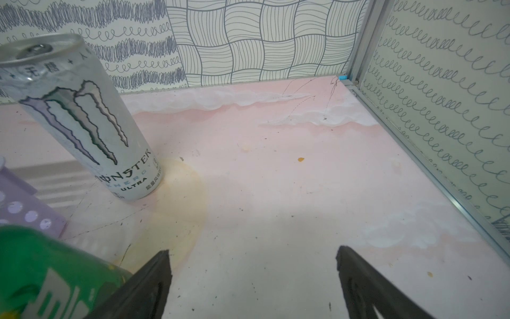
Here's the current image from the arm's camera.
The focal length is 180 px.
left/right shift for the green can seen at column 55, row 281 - 9.0 cm to the left
